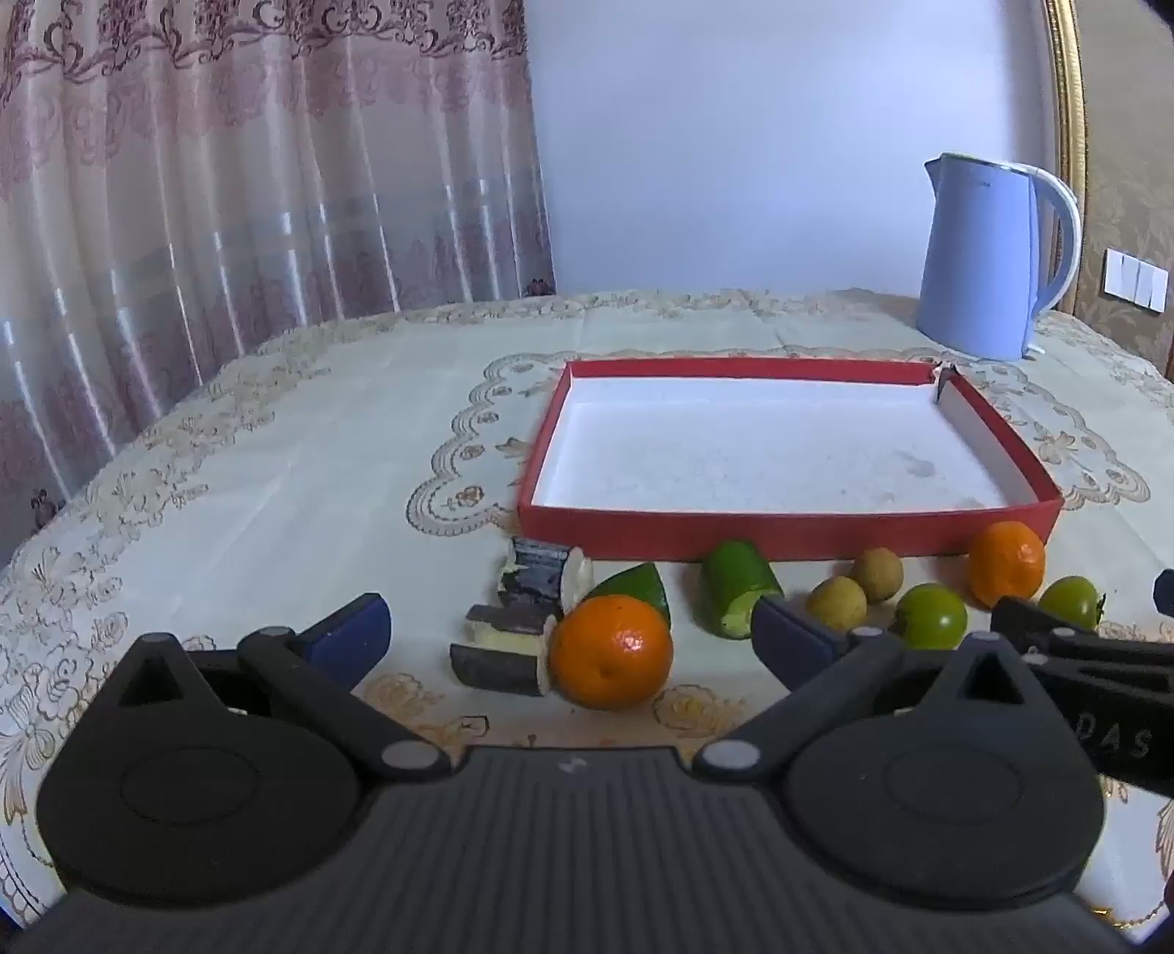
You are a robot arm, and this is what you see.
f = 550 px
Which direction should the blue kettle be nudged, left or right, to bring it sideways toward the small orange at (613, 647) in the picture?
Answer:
left
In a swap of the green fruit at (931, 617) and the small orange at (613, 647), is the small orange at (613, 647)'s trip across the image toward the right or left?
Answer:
right
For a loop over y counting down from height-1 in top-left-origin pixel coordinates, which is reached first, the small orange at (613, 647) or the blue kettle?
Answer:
the small orange
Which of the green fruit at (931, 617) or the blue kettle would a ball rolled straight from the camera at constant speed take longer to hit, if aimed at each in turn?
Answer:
the blue kettle
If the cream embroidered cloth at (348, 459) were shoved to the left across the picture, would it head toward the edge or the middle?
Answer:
the edge
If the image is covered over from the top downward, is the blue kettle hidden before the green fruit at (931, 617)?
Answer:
yes
